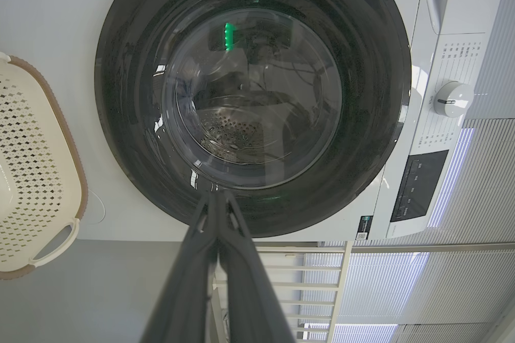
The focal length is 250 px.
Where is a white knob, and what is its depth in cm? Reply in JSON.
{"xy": [452, 97], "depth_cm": 36.0}
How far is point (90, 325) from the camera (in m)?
0.667
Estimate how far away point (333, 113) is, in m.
0.409
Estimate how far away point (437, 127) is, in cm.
39.9
